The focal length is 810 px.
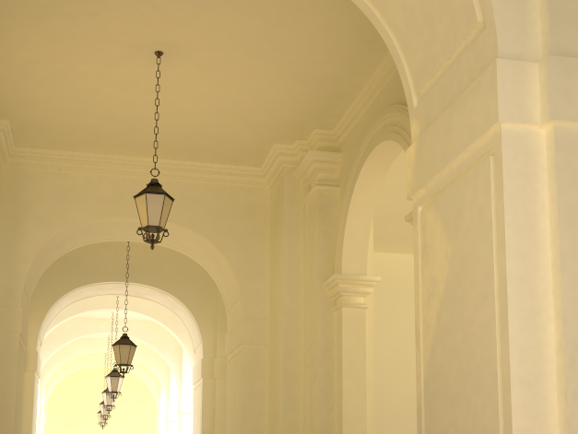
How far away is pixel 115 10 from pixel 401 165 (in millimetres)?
6278

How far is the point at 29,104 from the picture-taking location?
11.7m

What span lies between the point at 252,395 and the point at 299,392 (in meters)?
1.14

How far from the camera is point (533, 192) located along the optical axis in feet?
17.4

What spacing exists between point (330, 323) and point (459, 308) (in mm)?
6267

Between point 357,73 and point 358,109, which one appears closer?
point 357,73

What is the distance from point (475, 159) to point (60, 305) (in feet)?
45.4

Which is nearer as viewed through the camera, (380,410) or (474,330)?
(474,330)

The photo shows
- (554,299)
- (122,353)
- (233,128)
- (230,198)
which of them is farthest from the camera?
(122,353)

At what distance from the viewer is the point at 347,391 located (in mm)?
11217

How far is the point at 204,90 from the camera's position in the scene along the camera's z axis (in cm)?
1145

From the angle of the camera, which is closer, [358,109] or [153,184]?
[153,184]

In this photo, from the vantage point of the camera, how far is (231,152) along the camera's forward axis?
13436 millimetres

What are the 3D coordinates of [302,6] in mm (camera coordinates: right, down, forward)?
(134, -2318, 9647)

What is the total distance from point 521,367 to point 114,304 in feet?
61.7

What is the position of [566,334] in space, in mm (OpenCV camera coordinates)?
(1662, 708, 4954)

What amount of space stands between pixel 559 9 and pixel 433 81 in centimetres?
113

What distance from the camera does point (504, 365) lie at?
4.97 metres

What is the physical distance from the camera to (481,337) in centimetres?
530

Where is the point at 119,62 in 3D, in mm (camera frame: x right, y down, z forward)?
(-2183, -1962, 10682)

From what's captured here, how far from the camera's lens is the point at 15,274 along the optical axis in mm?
12651

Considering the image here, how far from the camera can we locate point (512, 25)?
18.5 feet

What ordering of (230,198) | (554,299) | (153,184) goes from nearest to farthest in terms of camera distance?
(554,299)
(153,184)
(230,198)
